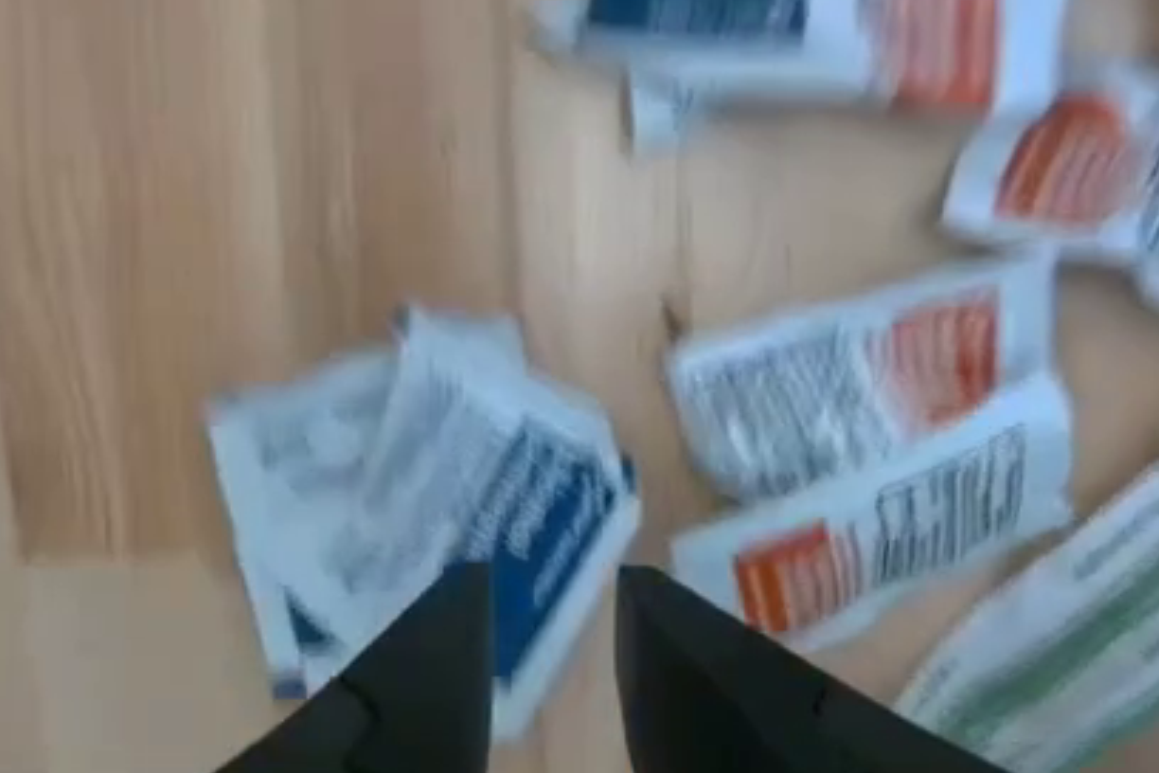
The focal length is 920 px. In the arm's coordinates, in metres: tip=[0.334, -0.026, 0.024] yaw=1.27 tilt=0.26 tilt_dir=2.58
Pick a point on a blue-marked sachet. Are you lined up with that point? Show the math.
Blue-marked sachet: pixel (464, 518)
Where the gripper would land: (524, 541)
Gap right in the picture ~ -0.009 m
Gap up in the picture ~ 0.003 m
Picture right, in the arm's axes = (cos(yaw), sin(yaw)) = (cos(1.27), sin(1.27)) = (0.296, 0.955)
Picture up, in the arm's axes = (-sin(yaw), cos(yaw)) = (-0.955, 0.296)
Move = gap right * picture right + gap up * picture up = -0.009 * (0.296, 0.955) + 0.003 * (-0.955, 0.296) = (-0.006, -0.008) m
Goal = tip + move = (0.334, -0.026) + (-0.006, -0.008) = (0.328, -0.034) m
Length of the move = sqrt((-0.006)**2 + (-0.008)**2) = 0.010 m
Lined up (within 0.02 m)? 0.010 < 0.02, so yes
